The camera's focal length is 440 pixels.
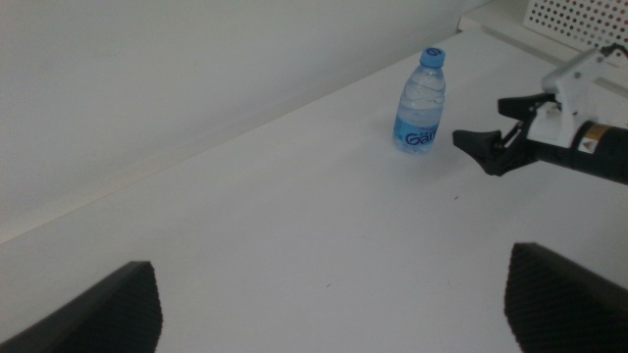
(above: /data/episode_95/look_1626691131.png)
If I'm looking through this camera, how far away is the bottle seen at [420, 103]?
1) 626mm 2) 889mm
1) 626mm

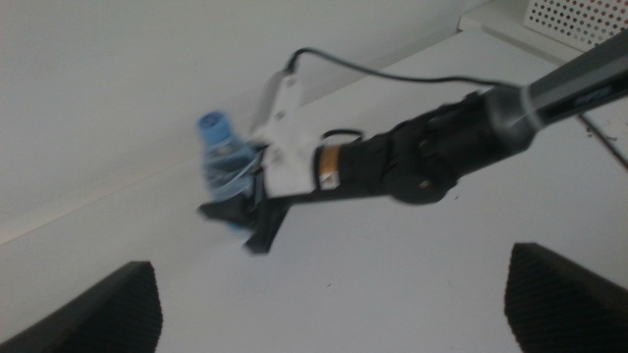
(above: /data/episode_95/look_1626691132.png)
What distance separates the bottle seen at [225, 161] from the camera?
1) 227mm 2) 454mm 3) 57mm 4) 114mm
2) 454mm

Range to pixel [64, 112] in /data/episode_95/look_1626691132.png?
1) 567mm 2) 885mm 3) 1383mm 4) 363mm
1) 567mm

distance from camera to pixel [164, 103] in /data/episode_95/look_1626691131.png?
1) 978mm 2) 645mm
2) 645mm

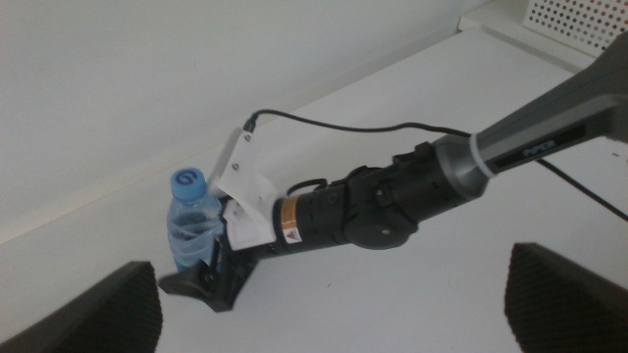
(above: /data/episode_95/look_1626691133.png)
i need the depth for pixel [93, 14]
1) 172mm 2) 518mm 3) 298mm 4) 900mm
2) 518mm

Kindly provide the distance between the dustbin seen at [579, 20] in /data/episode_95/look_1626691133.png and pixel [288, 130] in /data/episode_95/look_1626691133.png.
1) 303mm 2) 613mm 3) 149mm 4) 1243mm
2) 613mm

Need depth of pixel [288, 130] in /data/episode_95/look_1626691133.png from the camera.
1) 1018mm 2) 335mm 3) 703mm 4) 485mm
3) 703mm

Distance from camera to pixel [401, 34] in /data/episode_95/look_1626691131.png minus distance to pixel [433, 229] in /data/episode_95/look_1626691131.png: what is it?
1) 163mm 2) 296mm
2) 296mm

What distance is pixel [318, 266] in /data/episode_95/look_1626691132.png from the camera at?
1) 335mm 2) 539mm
2) 539mm

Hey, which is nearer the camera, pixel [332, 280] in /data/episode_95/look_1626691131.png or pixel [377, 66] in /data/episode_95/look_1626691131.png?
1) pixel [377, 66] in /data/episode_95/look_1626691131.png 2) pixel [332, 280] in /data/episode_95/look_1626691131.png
2) pixel [332, 280] in /data/episode_95/look_1626691131.png

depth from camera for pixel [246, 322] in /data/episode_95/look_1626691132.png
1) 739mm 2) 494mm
2) 494mm

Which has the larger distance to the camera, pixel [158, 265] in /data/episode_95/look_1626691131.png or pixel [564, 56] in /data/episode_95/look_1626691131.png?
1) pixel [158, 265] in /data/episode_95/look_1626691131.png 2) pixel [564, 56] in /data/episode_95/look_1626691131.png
2) pixel [564, 56] in /data/episode_95/look_1626691131.png

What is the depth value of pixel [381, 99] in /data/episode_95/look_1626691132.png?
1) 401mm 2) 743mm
2) 743mm

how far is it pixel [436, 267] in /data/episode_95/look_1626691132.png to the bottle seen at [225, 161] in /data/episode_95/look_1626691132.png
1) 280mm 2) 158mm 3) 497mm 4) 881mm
1) 280mm

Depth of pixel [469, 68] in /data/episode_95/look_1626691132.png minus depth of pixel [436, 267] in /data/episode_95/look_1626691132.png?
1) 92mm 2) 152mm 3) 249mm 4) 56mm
3) 249mm

